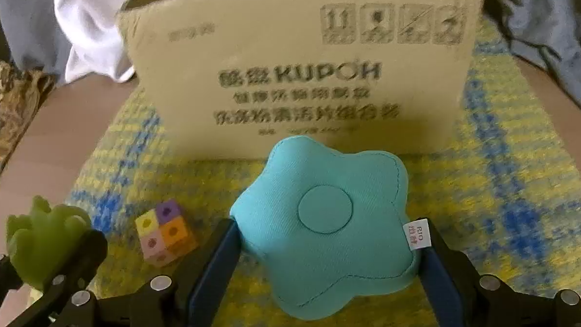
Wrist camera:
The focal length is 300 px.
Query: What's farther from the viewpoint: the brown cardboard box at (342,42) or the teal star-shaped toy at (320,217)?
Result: brown cardboard box
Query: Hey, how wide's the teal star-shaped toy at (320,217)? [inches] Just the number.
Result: 2.6
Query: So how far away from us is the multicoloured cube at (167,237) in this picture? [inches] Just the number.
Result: 7.4
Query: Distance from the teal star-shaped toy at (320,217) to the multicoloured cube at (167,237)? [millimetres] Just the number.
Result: 142
